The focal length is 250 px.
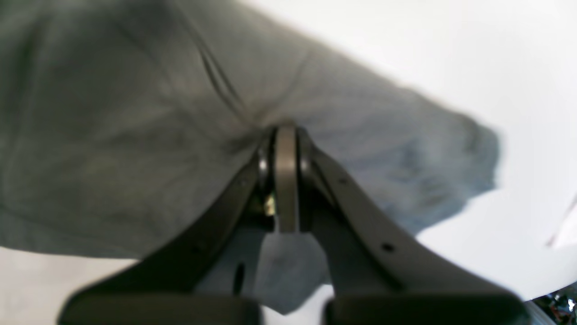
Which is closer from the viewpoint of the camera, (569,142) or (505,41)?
(505,41)

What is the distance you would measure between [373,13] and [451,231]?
23.7 cm

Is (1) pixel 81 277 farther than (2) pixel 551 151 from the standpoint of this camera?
No

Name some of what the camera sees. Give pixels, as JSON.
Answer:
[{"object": "T-shirt", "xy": [112, 135]}]

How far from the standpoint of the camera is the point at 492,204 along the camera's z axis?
0.27m

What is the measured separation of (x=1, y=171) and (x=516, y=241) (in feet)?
1.63

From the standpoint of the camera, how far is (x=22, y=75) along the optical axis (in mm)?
95

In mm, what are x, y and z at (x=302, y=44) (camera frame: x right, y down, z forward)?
(7, -62, 131)

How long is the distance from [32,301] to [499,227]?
17.02 inches

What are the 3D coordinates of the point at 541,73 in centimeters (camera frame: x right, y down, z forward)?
(22.0, -7.8, 21.1)

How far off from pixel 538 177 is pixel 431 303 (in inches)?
14.08

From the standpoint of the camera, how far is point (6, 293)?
12.9 cm

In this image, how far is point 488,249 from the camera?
0.31 m

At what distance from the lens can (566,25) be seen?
199 mm

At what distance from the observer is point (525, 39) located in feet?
0.62

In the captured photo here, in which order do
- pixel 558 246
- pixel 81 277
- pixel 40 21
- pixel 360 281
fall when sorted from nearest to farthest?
pixel 360 281
pixel 40 21
pixel 81 277
pixel 558 246

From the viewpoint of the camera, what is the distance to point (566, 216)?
346 mm

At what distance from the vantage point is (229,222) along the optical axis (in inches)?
2.58
